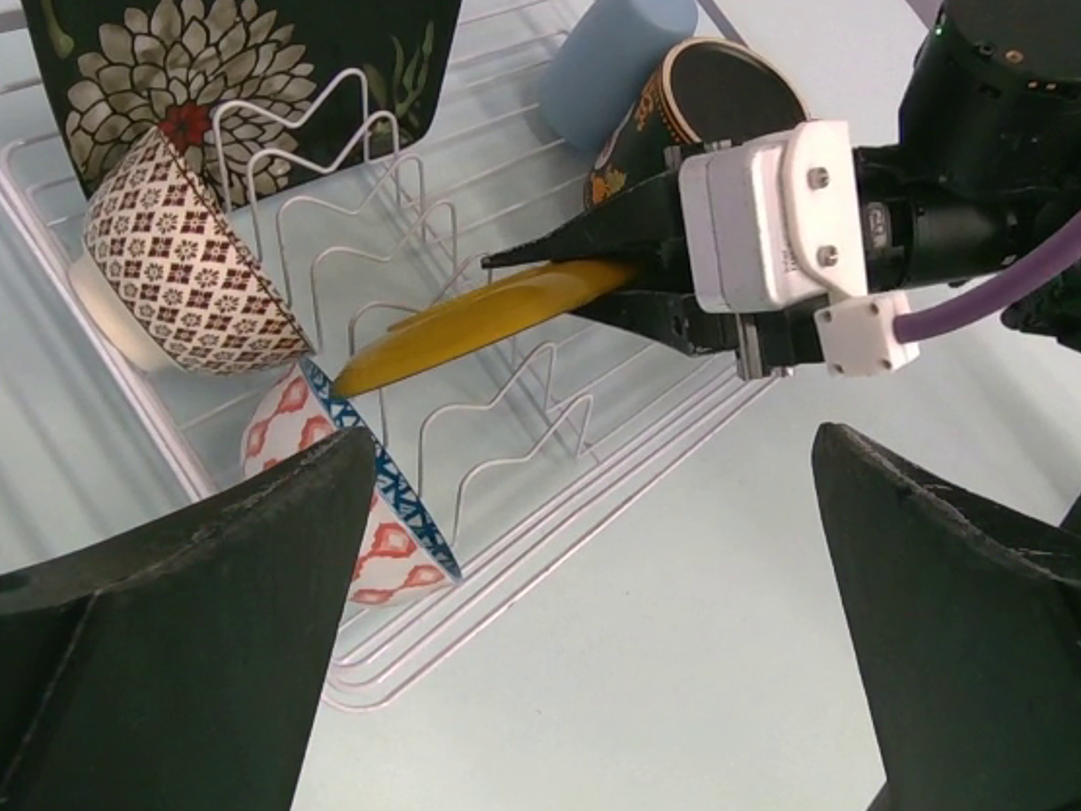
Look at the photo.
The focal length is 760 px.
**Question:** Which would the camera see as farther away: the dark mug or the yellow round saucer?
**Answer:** the dark mug

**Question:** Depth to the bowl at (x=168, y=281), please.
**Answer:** 28.3 cm

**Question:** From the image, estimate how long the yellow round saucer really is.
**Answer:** 11.2 cm

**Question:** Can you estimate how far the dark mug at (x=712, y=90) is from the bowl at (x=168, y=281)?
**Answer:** 29.2 cm

